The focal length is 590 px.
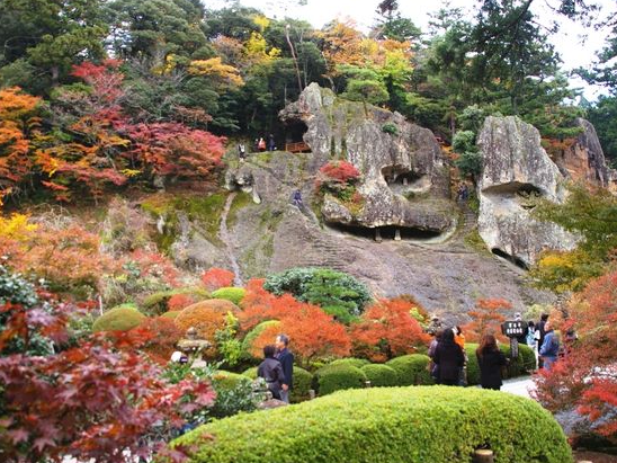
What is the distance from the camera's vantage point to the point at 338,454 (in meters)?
4.23

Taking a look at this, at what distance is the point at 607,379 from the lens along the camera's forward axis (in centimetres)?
649

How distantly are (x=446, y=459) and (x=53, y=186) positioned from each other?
20.8 metres

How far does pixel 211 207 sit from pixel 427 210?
917cm

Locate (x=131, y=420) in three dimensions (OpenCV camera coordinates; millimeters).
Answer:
(-907, 968, 3019)

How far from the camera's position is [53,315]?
325 cm

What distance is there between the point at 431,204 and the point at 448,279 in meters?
5.02

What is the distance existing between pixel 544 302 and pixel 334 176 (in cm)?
942

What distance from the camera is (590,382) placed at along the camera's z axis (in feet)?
22.4

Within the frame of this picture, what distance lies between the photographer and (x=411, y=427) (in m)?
4.68

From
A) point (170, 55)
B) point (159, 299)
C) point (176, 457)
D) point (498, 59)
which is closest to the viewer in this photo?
point (176, 457)

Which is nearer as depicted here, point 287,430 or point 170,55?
point 287,430

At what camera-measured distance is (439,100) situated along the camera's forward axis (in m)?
31.1

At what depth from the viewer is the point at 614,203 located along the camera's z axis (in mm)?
11582

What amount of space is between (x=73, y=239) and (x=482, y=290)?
1440 cm

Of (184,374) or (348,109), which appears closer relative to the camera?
(184,374)

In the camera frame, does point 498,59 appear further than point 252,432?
Yes

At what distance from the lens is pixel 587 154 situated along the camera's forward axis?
31.5 metres

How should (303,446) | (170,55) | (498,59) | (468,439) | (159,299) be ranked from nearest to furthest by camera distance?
(303,446), (468,439), (498,59), (159,299), (170,55)

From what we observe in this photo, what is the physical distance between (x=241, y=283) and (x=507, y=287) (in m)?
10.0

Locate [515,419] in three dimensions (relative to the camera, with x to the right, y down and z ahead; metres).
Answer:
(1.89, 1.72, 5.41)

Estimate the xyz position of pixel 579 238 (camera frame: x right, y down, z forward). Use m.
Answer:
(11.04, 0.27, 24.08)

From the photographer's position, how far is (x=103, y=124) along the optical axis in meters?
22.4
